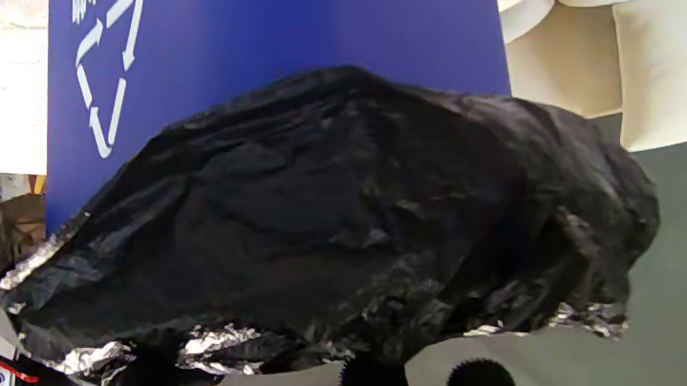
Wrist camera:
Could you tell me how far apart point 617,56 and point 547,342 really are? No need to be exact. The distance is about 298 mm.
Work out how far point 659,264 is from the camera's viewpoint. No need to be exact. Around 550 mm.
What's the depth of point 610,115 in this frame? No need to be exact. That's 597 mm.
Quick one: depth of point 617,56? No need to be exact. That's 602 mm.
